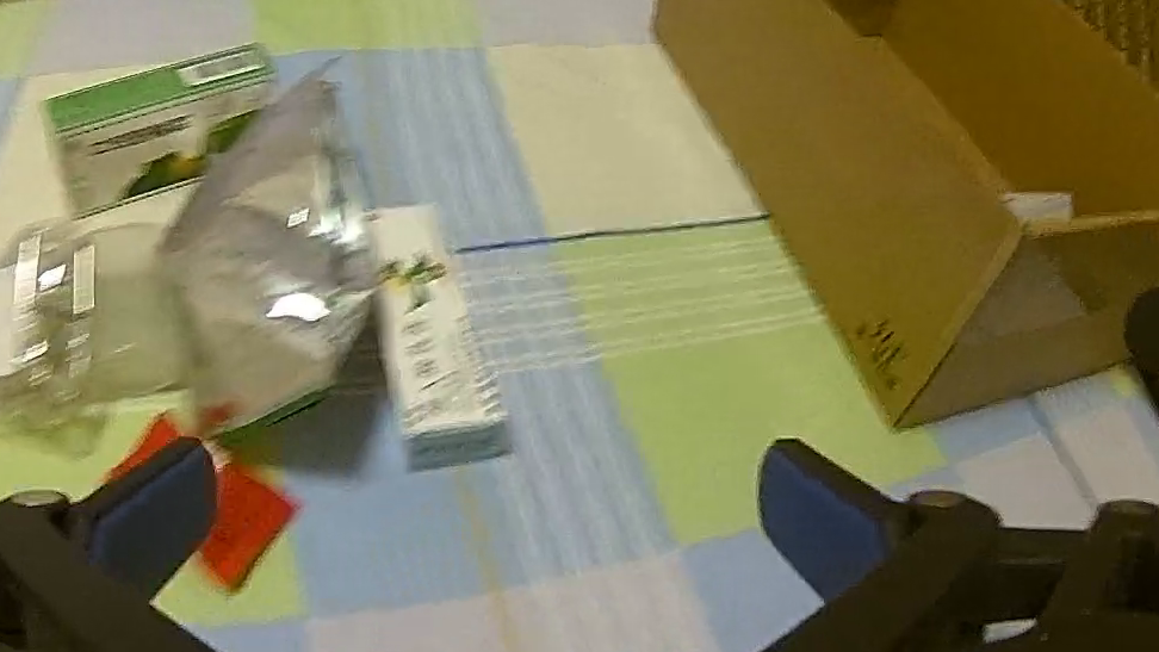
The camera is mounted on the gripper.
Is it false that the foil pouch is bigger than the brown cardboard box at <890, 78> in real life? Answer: yes
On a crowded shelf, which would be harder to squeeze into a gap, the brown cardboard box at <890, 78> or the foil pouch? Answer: the brown cardboard box
